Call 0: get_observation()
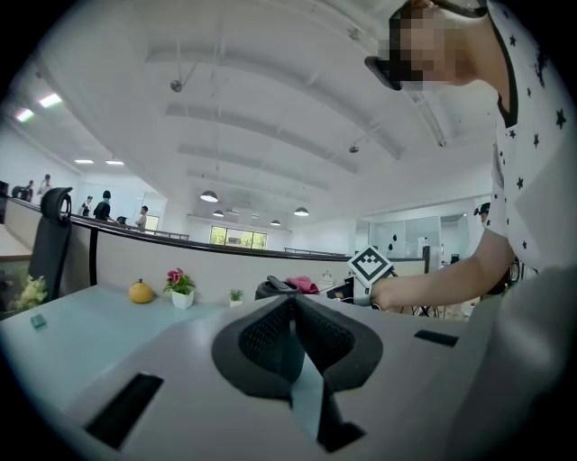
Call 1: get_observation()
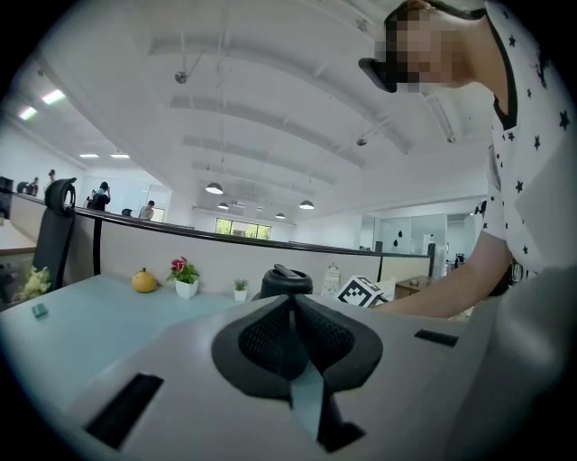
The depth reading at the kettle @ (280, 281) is 0.22 m.
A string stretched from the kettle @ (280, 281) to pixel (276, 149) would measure 4.37 m.
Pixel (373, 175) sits 3.65 m from the camera.
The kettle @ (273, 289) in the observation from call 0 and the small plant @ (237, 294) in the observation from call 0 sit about 0.38 m from each other.
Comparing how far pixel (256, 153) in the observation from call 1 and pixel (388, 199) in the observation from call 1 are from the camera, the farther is pixel (256, 153) in the observation from call 1.
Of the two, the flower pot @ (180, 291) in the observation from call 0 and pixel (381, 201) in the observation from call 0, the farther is pixel (381, 201) in the observation from call 0.
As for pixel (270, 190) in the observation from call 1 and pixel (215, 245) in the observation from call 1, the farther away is pixel (270, 190) in the observation from call 1.
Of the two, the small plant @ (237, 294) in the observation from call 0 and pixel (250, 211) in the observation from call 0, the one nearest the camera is the small plant @ (237, 294) in the observation from call 0.
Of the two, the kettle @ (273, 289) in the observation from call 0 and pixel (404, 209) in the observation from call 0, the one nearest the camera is the kettle @ (273, 289) in the observation from call 0.
